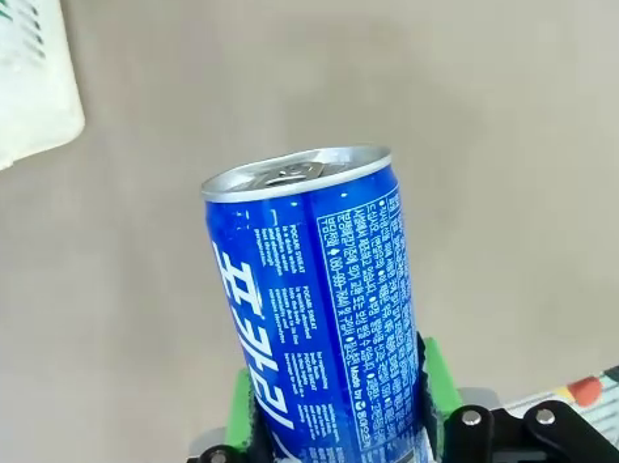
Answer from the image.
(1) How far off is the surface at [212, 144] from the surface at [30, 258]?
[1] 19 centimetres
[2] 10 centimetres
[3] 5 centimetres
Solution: 1
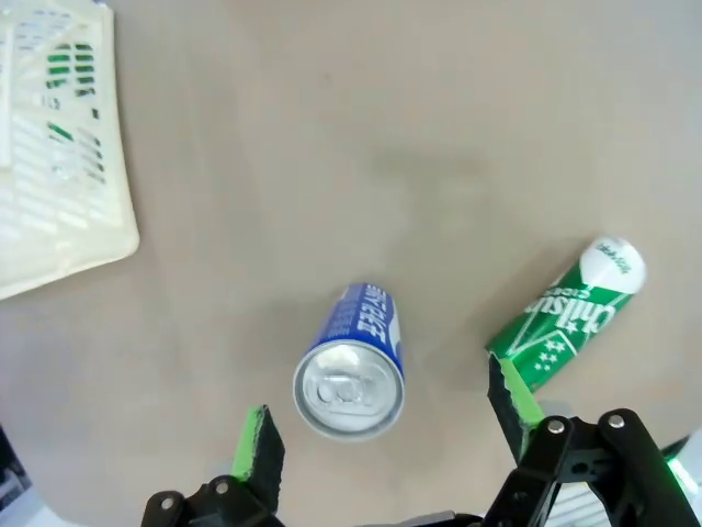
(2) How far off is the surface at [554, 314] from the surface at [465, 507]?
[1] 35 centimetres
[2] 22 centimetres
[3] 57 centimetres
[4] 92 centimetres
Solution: 2
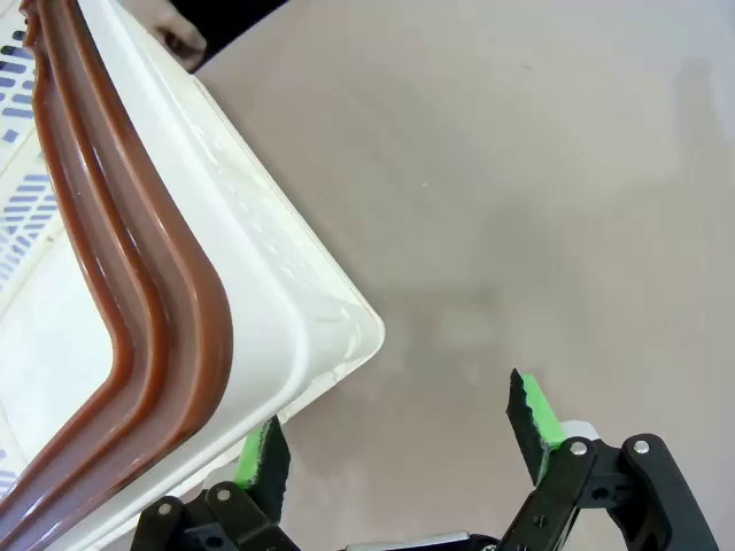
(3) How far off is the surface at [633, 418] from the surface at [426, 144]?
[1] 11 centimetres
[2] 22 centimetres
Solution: 2
